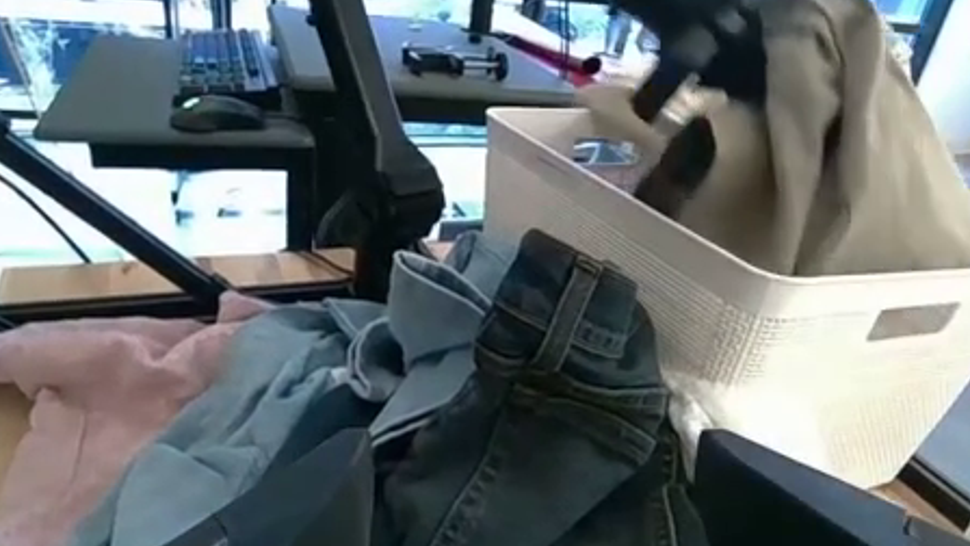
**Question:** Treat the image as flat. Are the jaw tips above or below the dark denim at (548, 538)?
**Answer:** Above.

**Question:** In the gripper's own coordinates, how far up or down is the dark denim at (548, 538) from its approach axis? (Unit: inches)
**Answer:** Down by 5.7 inches.

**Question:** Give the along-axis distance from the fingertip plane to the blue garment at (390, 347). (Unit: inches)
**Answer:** 14.0 inches.

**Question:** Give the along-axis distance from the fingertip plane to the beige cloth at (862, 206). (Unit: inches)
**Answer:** 13.1 inches.

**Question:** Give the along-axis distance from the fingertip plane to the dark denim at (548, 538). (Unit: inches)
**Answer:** 6.8 inches.

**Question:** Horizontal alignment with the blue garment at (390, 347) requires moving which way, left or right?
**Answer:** Left.

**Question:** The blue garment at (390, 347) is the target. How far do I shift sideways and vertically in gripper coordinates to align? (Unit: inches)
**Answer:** Left by 2.8 inches and down by 4.8 inches.

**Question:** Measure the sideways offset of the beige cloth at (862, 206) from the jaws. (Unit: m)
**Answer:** Right by 0.224 metres.

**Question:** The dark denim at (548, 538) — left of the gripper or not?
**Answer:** No.

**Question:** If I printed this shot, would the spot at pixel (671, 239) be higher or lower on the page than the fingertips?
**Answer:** Higher.

